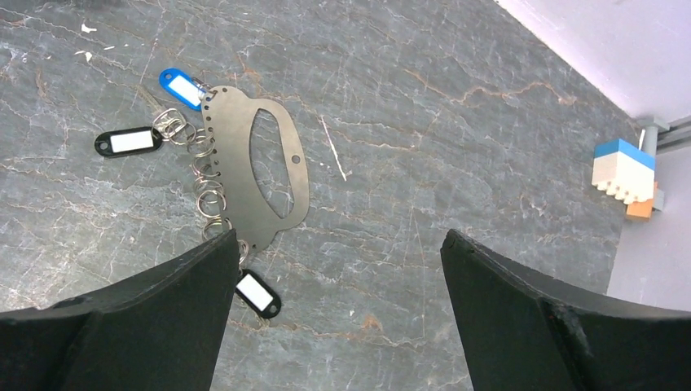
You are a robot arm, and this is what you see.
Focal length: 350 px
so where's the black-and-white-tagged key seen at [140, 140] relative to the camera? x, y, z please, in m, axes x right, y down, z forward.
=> (-0.166, -0.046, 0.285)
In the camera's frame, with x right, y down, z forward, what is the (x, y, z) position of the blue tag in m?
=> (-0.145, -0.100, 0.304)
